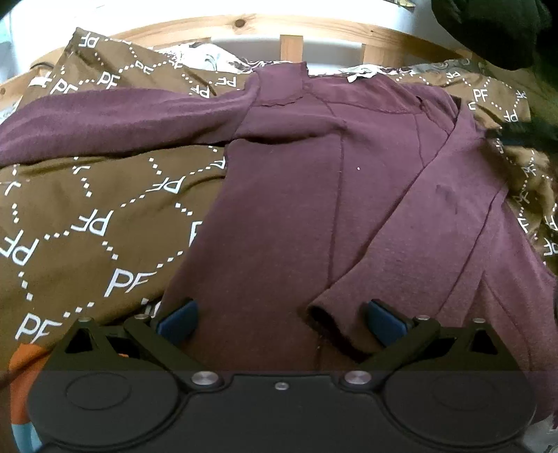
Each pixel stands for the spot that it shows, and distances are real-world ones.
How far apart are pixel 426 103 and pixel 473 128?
90 mm

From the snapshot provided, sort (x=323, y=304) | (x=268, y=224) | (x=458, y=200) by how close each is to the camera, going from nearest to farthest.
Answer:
(x=323, y=304) < (x=268, y=224) < (x=458, y=200)

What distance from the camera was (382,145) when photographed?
299 millimetres

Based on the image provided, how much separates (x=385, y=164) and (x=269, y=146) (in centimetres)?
13.6

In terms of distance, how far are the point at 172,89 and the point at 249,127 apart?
158 millimetres

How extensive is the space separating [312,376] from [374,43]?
666 mm

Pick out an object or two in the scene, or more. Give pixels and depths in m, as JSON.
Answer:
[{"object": "brown bedspread", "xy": [87, 223], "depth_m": 0.179}, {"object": "wooden bed rail", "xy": [289, 35], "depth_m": 0.431}]

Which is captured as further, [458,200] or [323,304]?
[458,200]

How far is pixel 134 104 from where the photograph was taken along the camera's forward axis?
0.249m

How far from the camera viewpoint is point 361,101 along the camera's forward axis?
1.131ft

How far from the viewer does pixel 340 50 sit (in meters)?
0.482

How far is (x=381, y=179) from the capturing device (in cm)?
25.7

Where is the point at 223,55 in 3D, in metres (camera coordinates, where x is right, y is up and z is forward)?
(-0.117, 0.372, 0.421)

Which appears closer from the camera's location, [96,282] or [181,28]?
[96,282]

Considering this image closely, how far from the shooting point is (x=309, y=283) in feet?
0.559

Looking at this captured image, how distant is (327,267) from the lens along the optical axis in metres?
0.180

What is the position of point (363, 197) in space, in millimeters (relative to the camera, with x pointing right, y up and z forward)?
(77, 40, 235)

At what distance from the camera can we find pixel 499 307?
148mm
